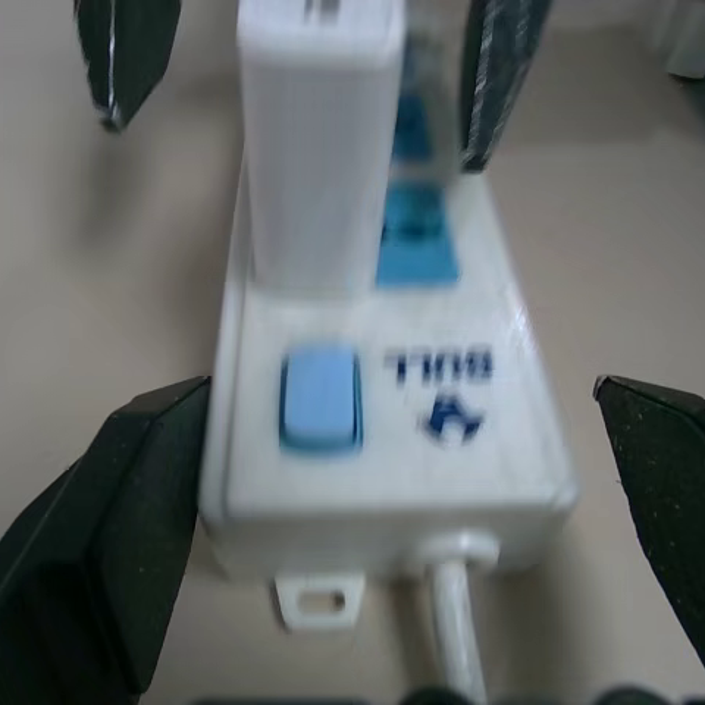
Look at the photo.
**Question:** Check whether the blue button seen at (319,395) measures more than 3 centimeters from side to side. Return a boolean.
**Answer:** false

